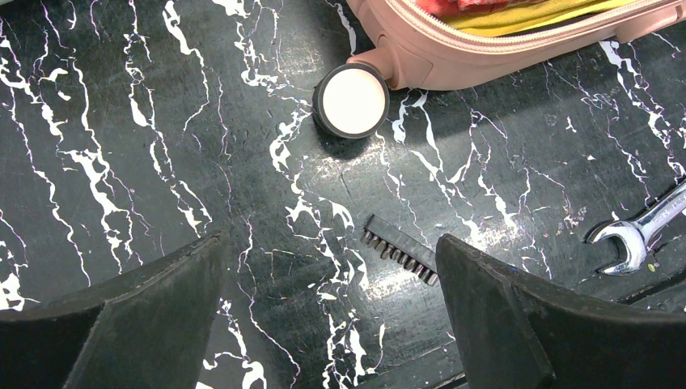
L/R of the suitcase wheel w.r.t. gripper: right
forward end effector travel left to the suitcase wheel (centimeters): 13.7
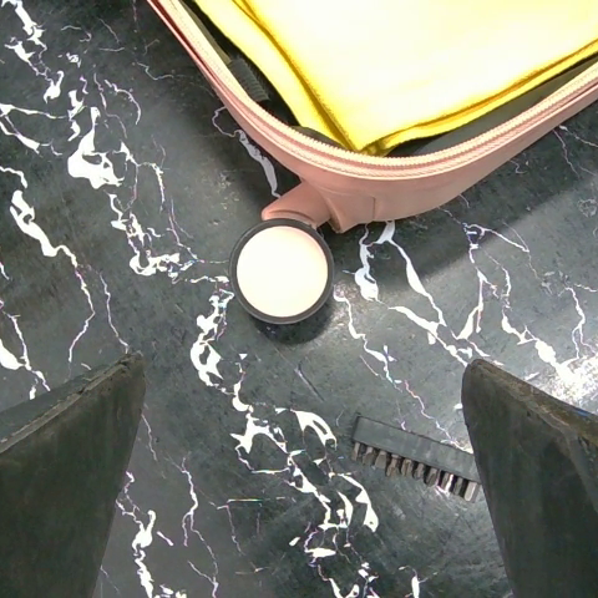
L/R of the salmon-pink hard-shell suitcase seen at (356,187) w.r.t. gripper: right
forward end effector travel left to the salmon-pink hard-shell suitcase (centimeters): 10.4
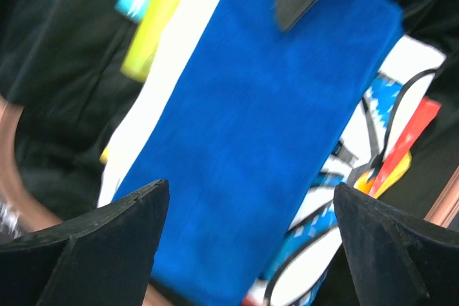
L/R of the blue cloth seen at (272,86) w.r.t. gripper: right
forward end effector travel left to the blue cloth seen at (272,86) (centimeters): 11.3
